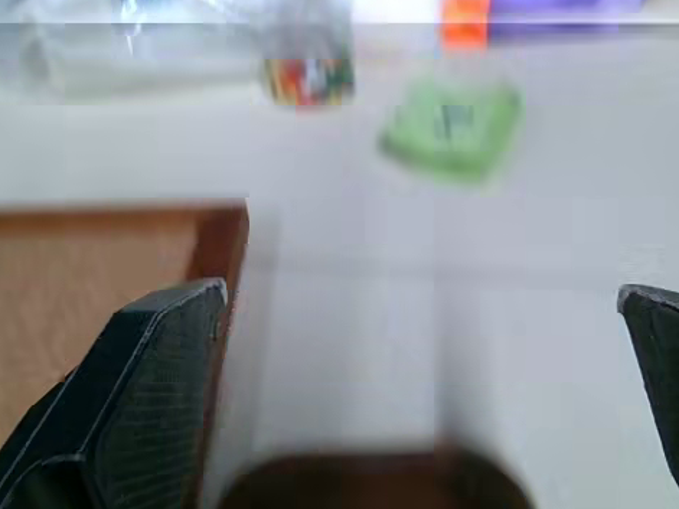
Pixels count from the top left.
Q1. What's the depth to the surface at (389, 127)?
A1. ~0.30 metres.

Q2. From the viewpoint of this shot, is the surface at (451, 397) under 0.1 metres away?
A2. No.

